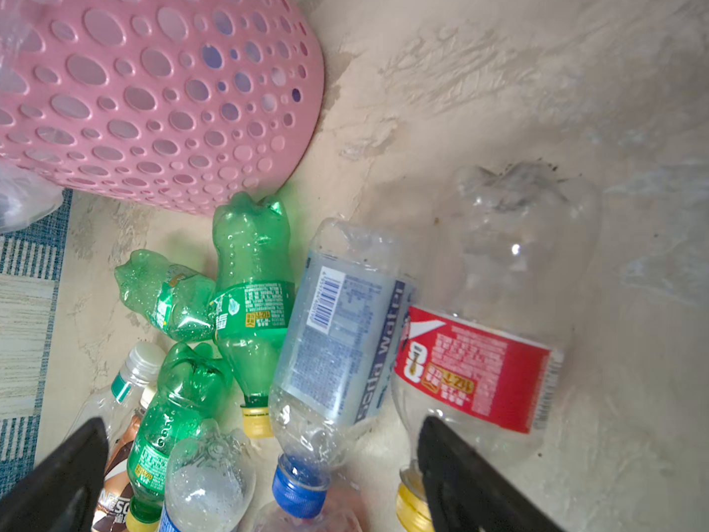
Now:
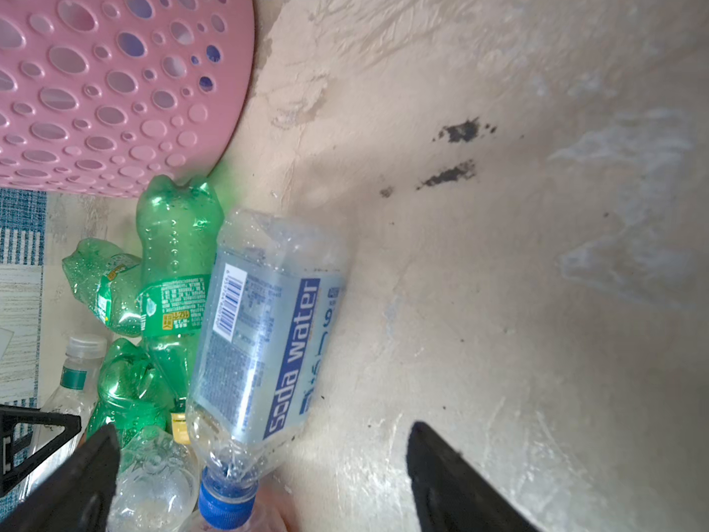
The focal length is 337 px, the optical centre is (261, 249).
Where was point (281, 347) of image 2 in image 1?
[376, 339]
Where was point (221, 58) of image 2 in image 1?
[301, 99]
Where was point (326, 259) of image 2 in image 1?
[409, 267]
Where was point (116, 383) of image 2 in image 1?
[180, 384]
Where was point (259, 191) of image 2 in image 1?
[325, 212]
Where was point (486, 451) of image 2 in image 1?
[560, 432]
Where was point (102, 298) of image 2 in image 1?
[162, 303]
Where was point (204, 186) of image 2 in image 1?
[276, 204]
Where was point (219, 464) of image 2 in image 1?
[310, 447]
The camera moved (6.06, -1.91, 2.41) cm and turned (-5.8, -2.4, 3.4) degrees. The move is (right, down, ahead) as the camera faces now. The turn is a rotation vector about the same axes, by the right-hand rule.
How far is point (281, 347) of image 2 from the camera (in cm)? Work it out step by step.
Match in image 1: (376, 339)
Lens distortion: small
Without the rotation = (376, 339) rotated by (5.8, 2.4, -3.4) degrees = (394, 297)
Shift in x = 394 − 281 = 113 px
Pixels from centre = 394 − 261 = 133 px
Depth = (focal length × move right − pixels from centre × move ahead) / shift = (337 × 6.06 − 133 × 2.41) / 113 = (2042.22 − 320.53) / 113 = 1721.69 / 113 = 15.2 cm
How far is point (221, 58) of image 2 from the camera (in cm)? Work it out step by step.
Match in image 1: (301, 99)
Lens distortion: small, but non-square pixels can throw off triangulation
Depth by eye ≈ 21.7 cm
